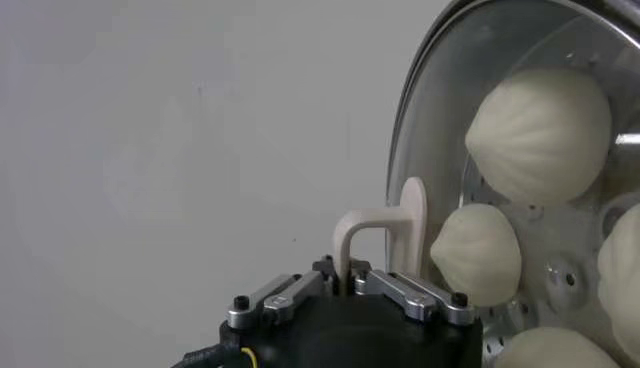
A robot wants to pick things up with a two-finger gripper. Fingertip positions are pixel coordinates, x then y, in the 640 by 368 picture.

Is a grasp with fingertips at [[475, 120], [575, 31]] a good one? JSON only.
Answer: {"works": false, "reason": "slips"}

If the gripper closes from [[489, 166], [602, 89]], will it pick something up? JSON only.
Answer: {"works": true}

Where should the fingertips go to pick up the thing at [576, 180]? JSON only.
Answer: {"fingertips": [[506, 202], [527, 60]]}

